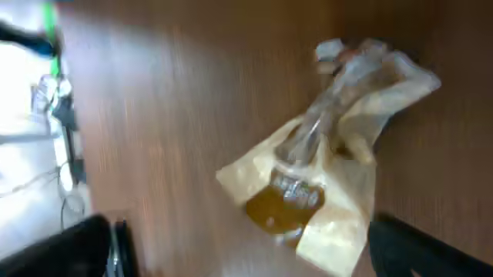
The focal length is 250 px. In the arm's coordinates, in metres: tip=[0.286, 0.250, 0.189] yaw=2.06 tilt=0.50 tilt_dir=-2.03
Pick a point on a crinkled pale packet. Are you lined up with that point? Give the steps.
Crinkled pale packet: at (370, 88)
Going straight down, the gripper lands at: (299, 159)
Gap right in the image ≈ 0.068 m
Gap up in the image ≈ 0.074 m
Image right, in the arm's axes = (cos(yaw), sin(yaw)) = (cos(2.06), sin(2.06)) = (-0.470, 0.883)
Image up, in the arm's axes = (-sin(yaw), cos(yaw)) = (-0.883, -0.470)
Move = gap right · image right + gap up · image up = 0.068 · (-0.470, 0.883) + 0.074 · (-0.883, -0.470) = (-0.097, 0.025) m
Target = tip + move = (0.286, 0.250) + (-0.097, 0.025) = (0.189, 0.275) m
Length of the move = √((-0.097)² + 0.025²) = 0.100 m
Lined up (within 0.02 m)? 0.100 ≥ 0.02, so no
